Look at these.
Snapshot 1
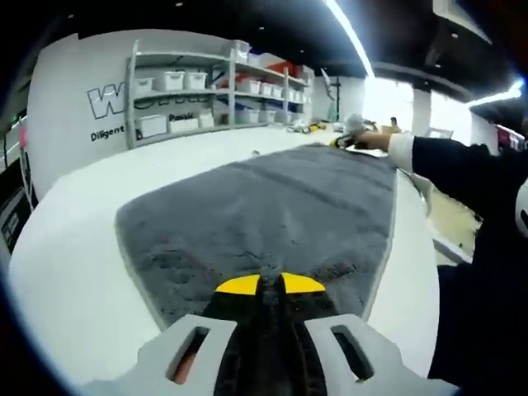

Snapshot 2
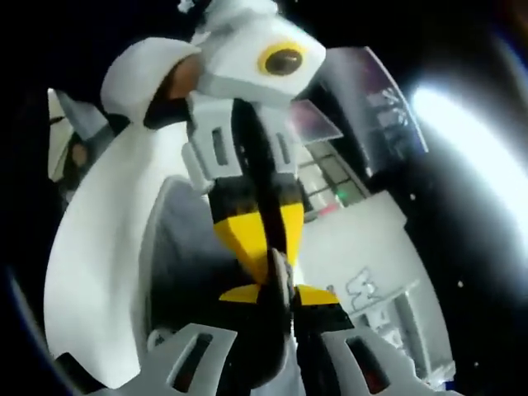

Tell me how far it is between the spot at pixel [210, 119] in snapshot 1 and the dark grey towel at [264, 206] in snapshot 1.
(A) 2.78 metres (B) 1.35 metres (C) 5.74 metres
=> (A) 2.78 metres
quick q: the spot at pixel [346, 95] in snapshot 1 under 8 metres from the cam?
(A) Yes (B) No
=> (A) Yes
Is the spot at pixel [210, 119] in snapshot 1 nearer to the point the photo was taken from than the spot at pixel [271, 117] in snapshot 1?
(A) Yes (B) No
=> (A) Yes
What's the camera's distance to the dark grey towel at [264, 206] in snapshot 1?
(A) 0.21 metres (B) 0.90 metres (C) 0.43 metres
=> (A) 0.21 metres
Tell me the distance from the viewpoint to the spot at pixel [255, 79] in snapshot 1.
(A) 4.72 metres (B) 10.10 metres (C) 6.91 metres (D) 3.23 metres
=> (D) 3.23 metres
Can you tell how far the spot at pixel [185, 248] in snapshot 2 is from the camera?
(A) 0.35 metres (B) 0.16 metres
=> (B) 0.16 metres
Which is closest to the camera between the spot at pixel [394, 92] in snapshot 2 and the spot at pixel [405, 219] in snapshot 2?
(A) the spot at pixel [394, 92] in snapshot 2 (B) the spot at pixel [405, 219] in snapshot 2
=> (A) the spot at pixel [394, 92] in snapshot 2
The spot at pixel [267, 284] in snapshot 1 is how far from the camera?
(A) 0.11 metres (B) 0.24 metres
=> (A) 0.11 metres
